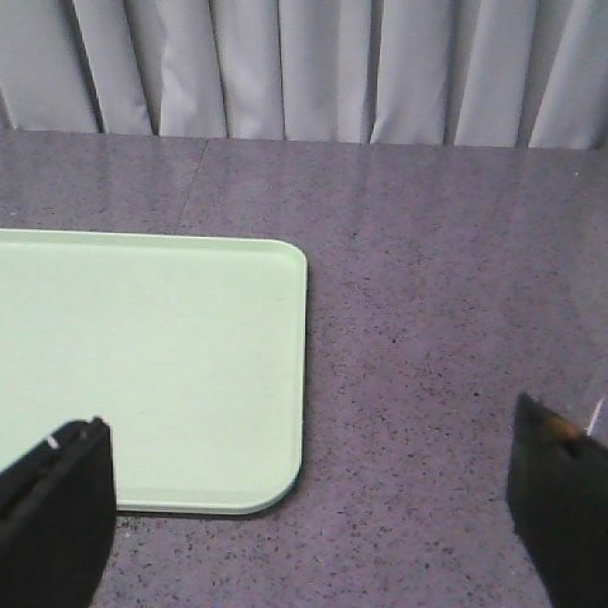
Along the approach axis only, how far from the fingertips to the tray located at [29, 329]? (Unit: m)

0.309m.

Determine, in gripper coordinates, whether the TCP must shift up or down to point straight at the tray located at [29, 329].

Down.

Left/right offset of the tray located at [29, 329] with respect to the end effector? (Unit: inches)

Left: 7.7in.

